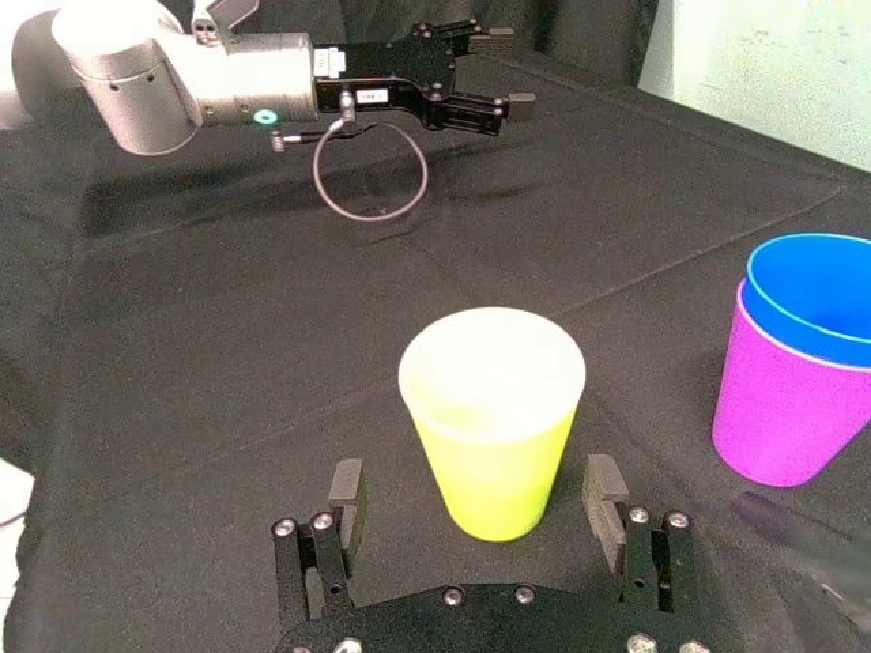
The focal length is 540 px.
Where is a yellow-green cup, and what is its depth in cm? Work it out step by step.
Location: (493, 415)
Endpoints: (448, 510), (512, 309)
Size in pixels = √((512 - 448)² + (510 - 309)²) = 211 px
True size ≈ 8.7 cm
Depth = focal length × true size / size in pixels = 540 × 8.7 / 211 = 22.3 cm
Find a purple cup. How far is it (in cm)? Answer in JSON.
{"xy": [783, 410], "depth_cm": 19.6}
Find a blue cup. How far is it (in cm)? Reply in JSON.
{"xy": [819, 291], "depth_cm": 21.6}
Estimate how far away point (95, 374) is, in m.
0.321
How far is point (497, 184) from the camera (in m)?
0.464
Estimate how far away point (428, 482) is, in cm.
24.8
